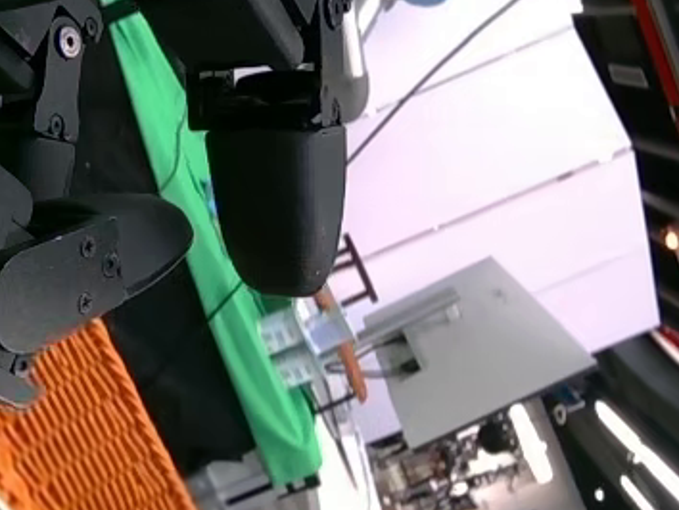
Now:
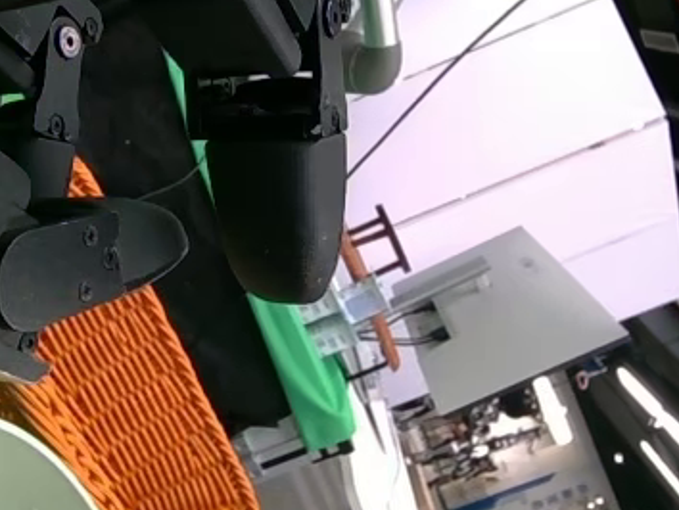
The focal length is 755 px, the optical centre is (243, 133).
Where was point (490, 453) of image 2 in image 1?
[469, 491]
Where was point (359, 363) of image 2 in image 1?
[329, 395]
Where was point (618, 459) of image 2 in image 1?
[599, 496]
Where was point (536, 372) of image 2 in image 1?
[506, 402]
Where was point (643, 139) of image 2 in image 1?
[609, 170]
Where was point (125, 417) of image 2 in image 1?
[66, 444]
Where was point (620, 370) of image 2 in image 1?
[598, 405]
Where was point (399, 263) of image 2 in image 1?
[367, 293]
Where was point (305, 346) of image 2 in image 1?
[270, 377]
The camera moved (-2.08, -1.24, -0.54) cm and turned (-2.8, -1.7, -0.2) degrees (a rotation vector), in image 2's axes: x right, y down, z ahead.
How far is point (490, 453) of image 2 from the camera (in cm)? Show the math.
In image 1: (469, 491)
Lens distortion: small
Corrected for the turn = (469, 491) rotated by (2.8, 1.7, 0.2) degrees = (487, 451)
Parallax in x = 487 - 490 = -3 px, too small to triangulate
Estimated depth ≈ 468.6 cm
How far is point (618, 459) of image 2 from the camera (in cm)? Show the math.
In image 1: (599, 496)
Lens distortion: small
Corrected for the turn = (599, 496) rotated by (2.8, 1.7, 0.2) degrees = (617, 458)
Parallax in x = 617 - 618 = -1 px, too small to triangulate
Estimated depth ≈ 488.5 cm
